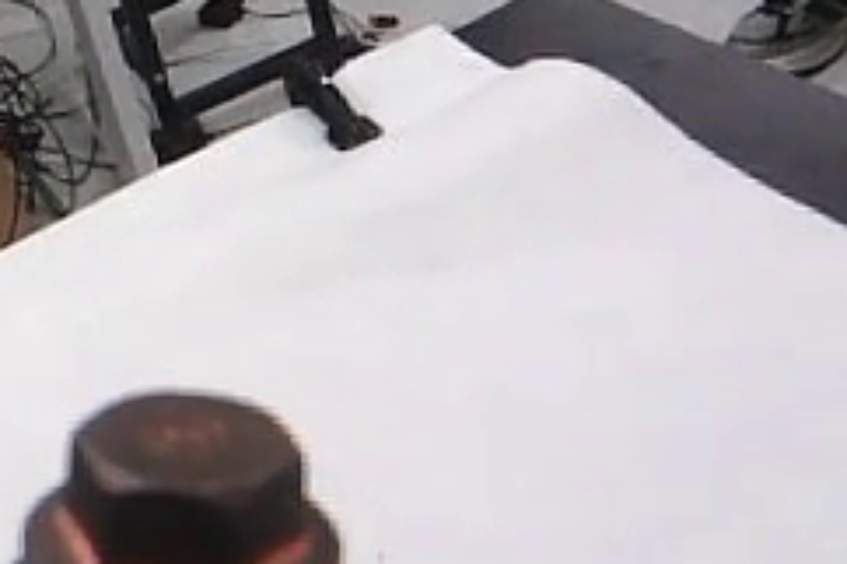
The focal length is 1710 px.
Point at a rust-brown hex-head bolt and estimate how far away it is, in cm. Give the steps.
Location: (183, 523)
Endpoints: (36, 513), (320, 513)
Apparent size = 320 - 36 = 284 px
Real size: about 1.8 cm
Distance = focal length * real size / apparent size = 1710 * 1.8 / 284 = 10.8 cm
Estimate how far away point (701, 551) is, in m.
0.510
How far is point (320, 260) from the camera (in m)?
0.680
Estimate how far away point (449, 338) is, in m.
0.622
